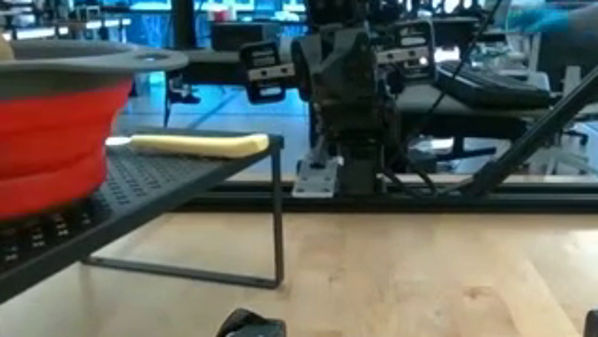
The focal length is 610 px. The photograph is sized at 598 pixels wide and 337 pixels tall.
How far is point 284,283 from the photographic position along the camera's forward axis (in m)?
0.564

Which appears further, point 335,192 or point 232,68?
point 232,68

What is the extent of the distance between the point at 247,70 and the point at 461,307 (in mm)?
303

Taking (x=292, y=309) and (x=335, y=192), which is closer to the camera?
(x=292, y=309)

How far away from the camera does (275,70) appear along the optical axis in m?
0.607

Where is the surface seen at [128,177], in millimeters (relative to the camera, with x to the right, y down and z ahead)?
(-108, 7, 409)

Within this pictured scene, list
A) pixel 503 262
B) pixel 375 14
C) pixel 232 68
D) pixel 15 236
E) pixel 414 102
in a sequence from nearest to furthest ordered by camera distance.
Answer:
1. pixel 15 236
2. pixel 503 262
3. pixel 375 14
4. pixel 414 102
5. pixel 232 68

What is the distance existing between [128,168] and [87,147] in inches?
4.35

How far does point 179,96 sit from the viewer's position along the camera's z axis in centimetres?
137.6

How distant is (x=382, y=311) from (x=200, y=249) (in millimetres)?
229

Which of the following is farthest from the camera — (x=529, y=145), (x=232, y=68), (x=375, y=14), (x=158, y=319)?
(x=232, y=68)

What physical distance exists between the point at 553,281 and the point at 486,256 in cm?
7.9

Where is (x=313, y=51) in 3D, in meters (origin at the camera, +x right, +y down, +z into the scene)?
(0.015, -0.104, 0.564)

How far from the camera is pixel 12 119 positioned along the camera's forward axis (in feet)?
0.901

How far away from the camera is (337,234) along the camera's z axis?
680 mm

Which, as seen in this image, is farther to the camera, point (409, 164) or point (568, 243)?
point (409, 164)

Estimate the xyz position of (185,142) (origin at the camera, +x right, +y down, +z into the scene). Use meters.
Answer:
(-0.081, -0.018, 0.459)

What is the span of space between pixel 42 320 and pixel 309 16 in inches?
14.02

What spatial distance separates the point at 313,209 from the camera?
2.471 feet

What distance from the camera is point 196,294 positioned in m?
0.546

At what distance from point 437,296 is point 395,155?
26.0 centimetres

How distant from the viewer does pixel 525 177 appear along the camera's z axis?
81.5cm

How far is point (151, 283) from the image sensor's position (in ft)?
1.891
